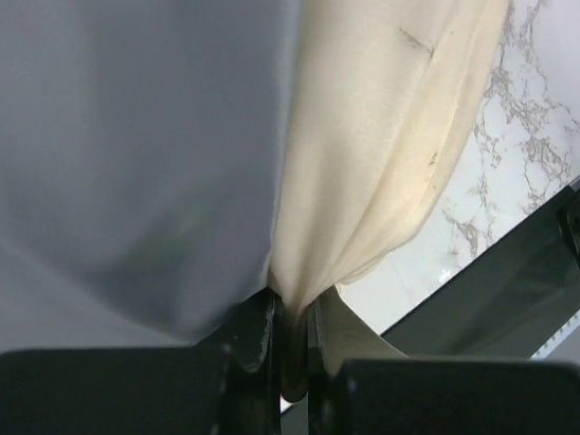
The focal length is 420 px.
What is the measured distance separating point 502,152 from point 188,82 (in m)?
0.25

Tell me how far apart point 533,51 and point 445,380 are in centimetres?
38.1

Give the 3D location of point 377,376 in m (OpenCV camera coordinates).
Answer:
(0.007, 0.012, 0.032)

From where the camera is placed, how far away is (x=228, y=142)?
21.8 centimetres

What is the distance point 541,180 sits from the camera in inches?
13.66

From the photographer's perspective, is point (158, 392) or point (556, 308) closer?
point (158, 392)

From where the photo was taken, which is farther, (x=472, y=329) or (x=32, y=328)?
(x=472, y=329)

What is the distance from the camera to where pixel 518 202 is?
1.114 ft

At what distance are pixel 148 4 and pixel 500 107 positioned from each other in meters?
0.26

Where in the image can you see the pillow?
[381, 159]

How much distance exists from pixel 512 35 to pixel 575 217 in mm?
164

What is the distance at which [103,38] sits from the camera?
21.1 cm

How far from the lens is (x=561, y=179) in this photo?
1.169 feet

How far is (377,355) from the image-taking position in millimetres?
71

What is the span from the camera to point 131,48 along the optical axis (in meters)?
0.21

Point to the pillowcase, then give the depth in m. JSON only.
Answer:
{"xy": [114, 125], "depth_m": 0.221}

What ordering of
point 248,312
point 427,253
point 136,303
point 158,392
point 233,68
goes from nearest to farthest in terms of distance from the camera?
point 158,392
point 248,312
point 233,68
point 136,303
point 427,253

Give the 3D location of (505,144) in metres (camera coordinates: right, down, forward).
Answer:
(0.173, -0.059, 0.328)

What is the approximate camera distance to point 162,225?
0.23 m
